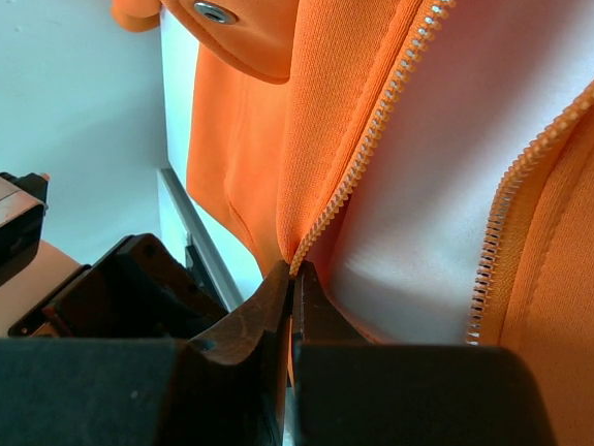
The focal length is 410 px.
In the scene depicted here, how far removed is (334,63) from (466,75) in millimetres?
37

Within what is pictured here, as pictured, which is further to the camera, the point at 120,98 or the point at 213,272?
the point at 120,98

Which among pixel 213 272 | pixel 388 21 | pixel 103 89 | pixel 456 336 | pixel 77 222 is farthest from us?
pixel 77 222

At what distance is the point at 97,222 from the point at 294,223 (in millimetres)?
618

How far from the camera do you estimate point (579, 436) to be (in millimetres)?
97

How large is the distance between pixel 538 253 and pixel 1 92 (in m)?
0.617

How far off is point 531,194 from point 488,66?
0.119ft

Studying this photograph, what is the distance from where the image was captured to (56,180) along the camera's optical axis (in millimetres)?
595

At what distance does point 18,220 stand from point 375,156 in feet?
0.470

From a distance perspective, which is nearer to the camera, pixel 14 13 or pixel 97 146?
pixel 14 13

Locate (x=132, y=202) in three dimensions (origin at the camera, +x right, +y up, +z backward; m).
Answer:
(-0.269, 0.033, -0.671)

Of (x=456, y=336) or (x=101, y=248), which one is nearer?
(x=456, y=336)

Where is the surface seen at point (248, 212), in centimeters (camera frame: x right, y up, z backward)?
(-3.2, 0.7, -27.0)

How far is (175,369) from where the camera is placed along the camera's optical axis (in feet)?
0.108

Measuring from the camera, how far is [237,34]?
7.13 inches

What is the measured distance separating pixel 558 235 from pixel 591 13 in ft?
0.159

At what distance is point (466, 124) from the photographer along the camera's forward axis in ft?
0.368

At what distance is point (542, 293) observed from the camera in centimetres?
9.7

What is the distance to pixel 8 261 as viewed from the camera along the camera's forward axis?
6.88 inches

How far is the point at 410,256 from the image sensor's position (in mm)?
138

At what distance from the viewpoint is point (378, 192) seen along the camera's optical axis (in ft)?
0.472

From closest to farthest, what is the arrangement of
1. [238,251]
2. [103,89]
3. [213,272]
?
[238,251] → [213,272] → [103,89]

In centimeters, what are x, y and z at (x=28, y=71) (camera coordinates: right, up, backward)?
(-33.4, 18.8, -50.9)
